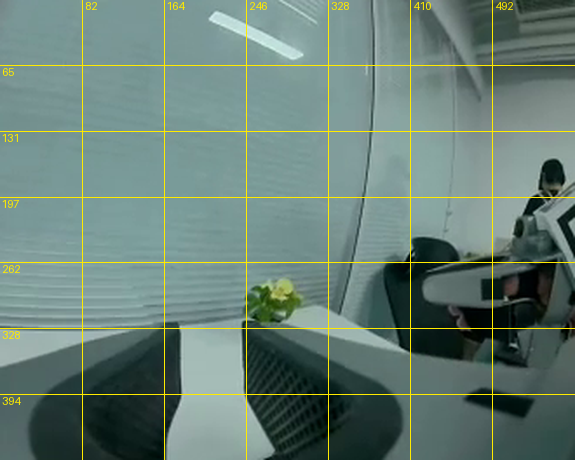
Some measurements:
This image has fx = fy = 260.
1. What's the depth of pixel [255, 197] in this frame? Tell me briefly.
Roughly 632 mm from the viewpoint.
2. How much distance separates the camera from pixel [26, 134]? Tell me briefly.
Somewhere near 263 mm.
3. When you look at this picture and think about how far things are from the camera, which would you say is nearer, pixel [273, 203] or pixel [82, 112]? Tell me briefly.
The nearer one is pixel [82, 112].
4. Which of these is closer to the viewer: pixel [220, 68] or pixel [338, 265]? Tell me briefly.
Pixel [220, 68], it seems.
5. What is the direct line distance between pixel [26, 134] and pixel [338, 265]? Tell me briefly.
Approximately 935 mm.
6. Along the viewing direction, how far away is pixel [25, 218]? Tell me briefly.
288 mm or so.
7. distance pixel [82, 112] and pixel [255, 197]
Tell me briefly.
Estimated: 422 mm.
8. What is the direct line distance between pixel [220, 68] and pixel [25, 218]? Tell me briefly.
Around 495 mm, point to point.
